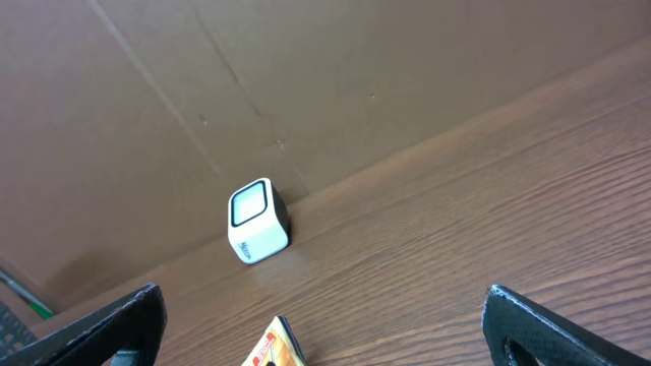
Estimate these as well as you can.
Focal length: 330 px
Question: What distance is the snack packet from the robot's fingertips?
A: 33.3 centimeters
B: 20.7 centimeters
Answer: B

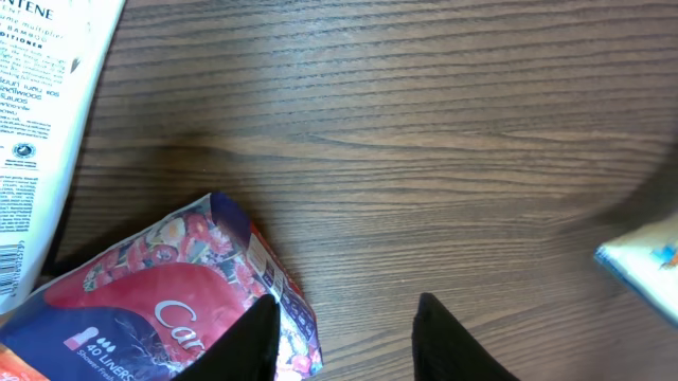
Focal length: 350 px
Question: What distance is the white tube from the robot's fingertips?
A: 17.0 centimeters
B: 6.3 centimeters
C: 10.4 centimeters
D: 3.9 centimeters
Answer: A

